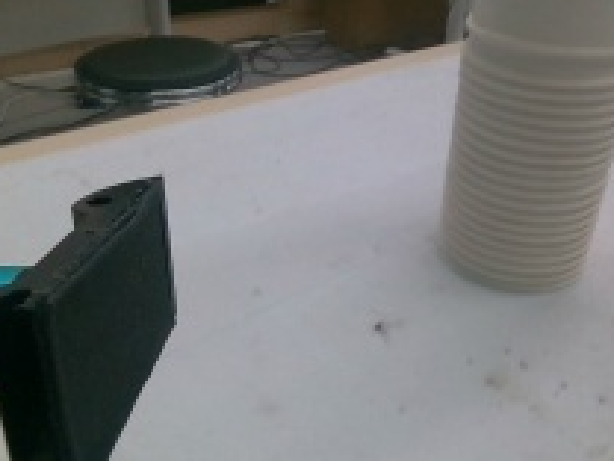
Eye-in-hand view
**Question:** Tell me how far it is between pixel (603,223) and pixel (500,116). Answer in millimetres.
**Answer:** I'd say 129 millimetres.

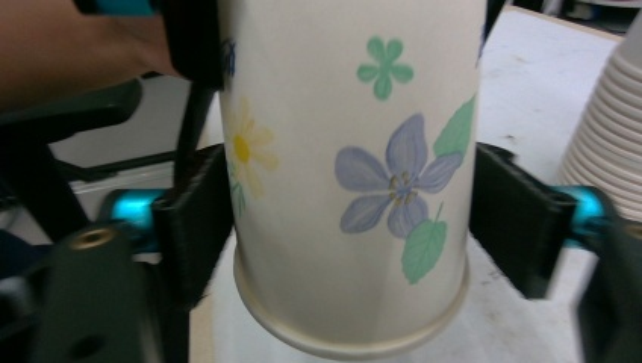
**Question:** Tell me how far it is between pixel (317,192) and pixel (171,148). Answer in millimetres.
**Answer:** I'd say 1583 millimetres.

